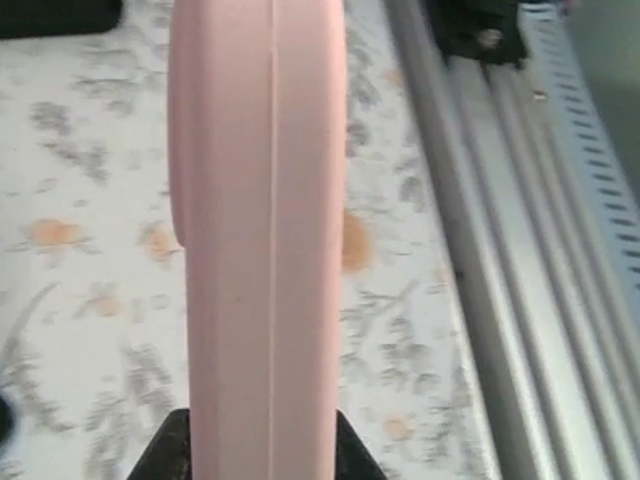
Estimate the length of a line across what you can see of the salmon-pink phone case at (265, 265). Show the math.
True span ≈ 1.3 cm
Endpoints: (186, 265), (338, 265)
Apparent span = 338 − 186 = 152 px
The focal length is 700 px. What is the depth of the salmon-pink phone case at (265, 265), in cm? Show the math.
Depth = focal length × true span / apparent span = 700 × 1.3 / 152 = 6.0 cm
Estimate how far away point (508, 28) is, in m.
0.486
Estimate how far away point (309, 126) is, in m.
0.055
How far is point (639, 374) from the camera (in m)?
0.364
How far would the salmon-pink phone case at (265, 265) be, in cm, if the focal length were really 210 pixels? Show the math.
Depth = focal length × true span / apparent span = 210 × 1.3 / 152 = 1.8 cm
